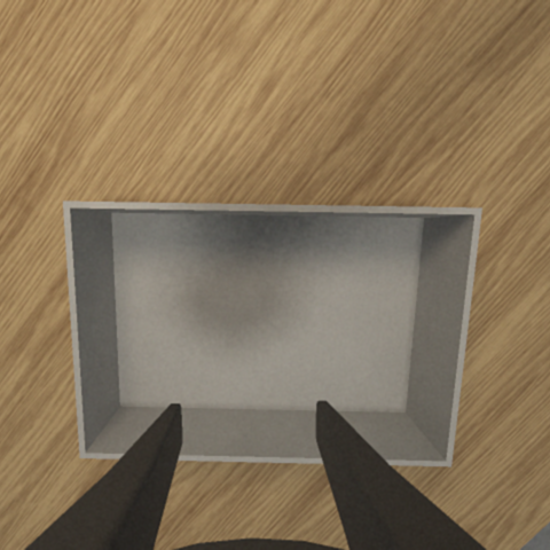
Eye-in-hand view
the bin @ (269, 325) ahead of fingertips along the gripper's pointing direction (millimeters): 156
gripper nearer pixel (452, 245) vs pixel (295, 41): pixel (452, 245)
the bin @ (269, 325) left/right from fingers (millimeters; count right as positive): +20
